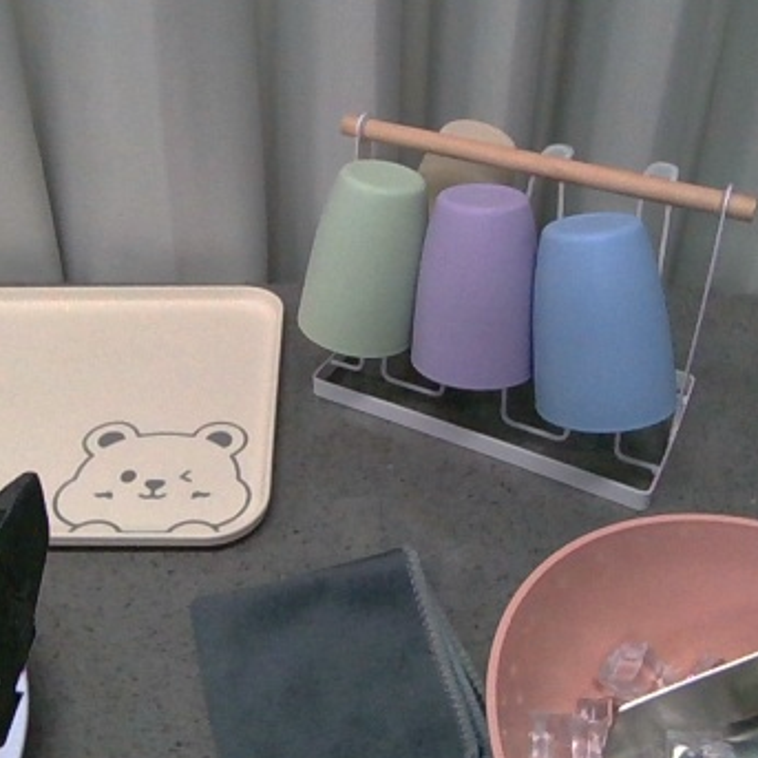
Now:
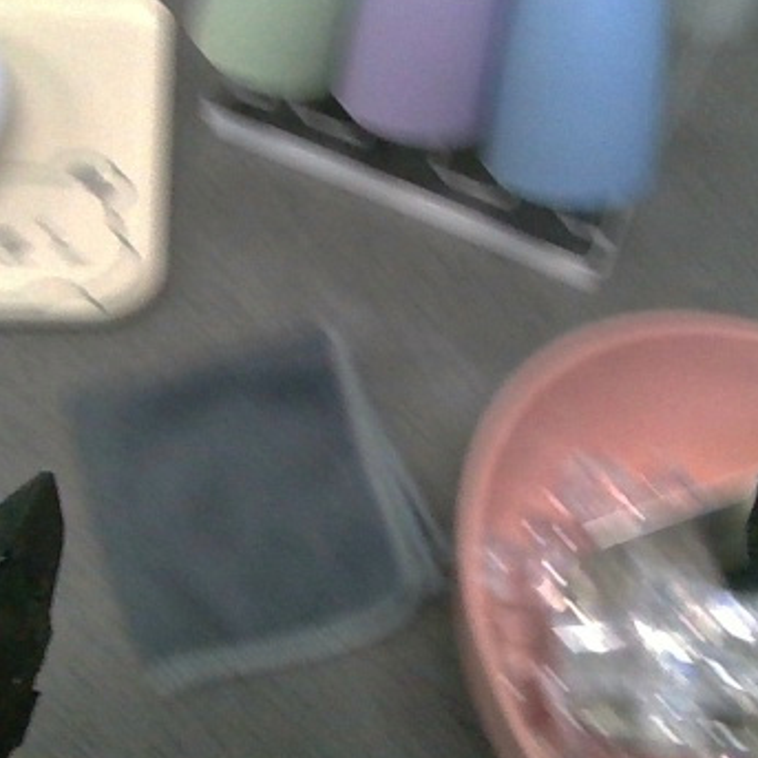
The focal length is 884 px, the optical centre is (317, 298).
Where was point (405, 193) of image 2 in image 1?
[474, 434]
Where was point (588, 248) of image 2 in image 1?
[635, 471]
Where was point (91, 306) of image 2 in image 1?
[209, 529]
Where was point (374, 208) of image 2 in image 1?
[448, 448]
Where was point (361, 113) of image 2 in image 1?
[427, 370]
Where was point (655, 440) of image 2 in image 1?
[685, 628]
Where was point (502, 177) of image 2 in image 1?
[546, 413]
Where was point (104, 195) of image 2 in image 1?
[225, 444]
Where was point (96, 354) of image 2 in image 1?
[213, 570]
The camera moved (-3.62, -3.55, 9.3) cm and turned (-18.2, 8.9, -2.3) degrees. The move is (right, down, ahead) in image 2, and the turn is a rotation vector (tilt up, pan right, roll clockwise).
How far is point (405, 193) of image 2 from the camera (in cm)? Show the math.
Match in image 1: (474, 434)
Lens distortion: small
Without the rotation = (474, 434) rotated by (18.2, -8.9, 2.3) degrees = (334, 154)
Disparity in x = 334 - 405 = -71 px
Pixels from centre = 334 - 317 = 17 px
Depth = (focal length * move right - pixels from centre * move ahead) / disparity = (884 * (-3.62) - 17 * 9.3) / (-71) = (-3200.08 - 158.1) / (-71) = -3358.18 / (-71) = 47.3 cm
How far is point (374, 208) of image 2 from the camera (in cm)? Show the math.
Match in image 1: (448, 448)
Lens distortion: small
Without the rotation = (448, 448) rotated by (18.2, -8.9, 2.3) degrees = (308, 167)
Disparity in x = 308 - 374 = -66 px
Pixels from centre = 308 - 317 = -9 px
Depth = (focal length * move right - pixels from centre * move ahead) / disparity = (884 * (-3.62) - (-9) * 9.3) / (-66) = (-3200.08 - (-83.7)) / (-66) = -3116.38 / (-66) = 47.2 cm
